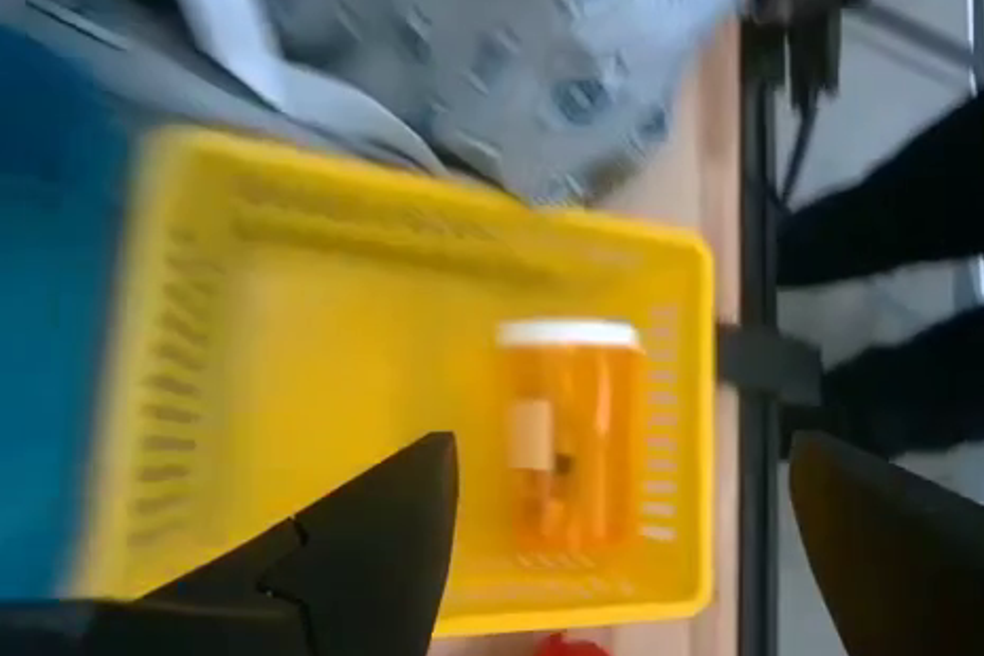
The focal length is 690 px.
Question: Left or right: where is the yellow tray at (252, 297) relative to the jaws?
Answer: left

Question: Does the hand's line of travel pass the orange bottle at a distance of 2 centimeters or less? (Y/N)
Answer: N.

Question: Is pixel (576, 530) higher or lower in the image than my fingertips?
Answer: Lower.

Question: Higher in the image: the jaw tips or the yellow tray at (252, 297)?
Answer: The yellow tray at (252, 297).

